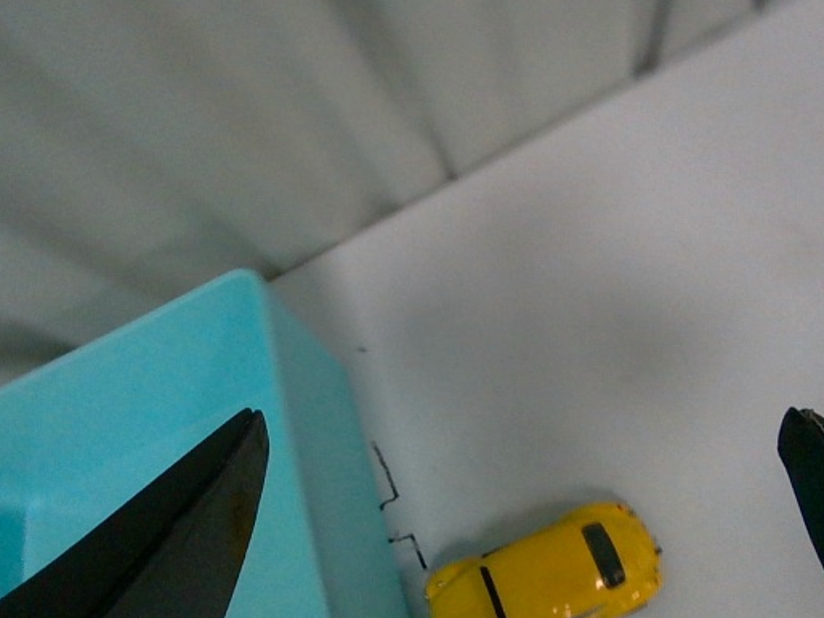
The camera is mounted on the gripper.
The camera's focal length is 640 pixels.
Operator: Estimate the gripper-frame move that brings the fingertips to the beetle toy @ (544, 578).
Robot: 0.027 metres right, then 0.167 metres down, then 0.087 metres forward
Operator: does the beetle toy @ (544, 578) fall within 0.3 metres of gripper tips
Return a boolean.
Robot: true
